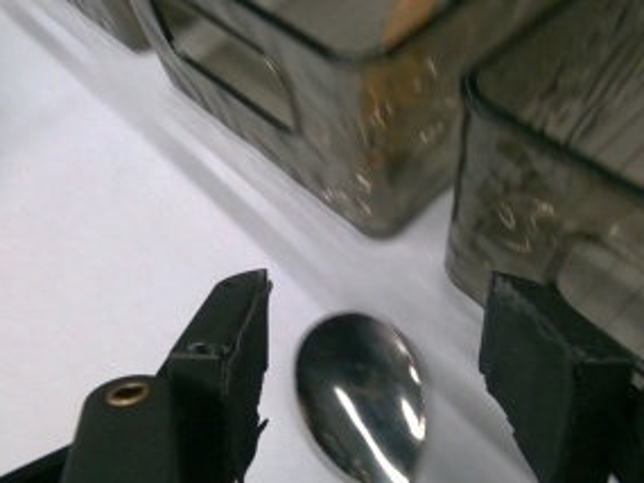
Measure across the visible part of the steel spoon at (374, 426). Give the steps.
Real span ~ 3.3 cm
Endpoints: (308, 426), (425, 426)
Span in the image = 425 - 308 = 117 px
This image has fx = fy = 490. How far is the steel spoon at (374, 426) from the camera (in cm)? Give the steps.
Depth = focal length * real span / span in the image = 490 * 3.3 / 117 = 13.8 cm
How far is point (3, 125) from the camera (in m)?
0.244
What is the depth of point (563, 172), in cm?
9.1
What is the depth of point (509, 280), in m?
0.095
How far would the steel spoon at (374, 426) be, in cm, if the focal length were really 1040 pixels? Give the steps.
Depth = focal length * real span / span in the image = 1040 * 3.3 / 117 = 29.3 cm
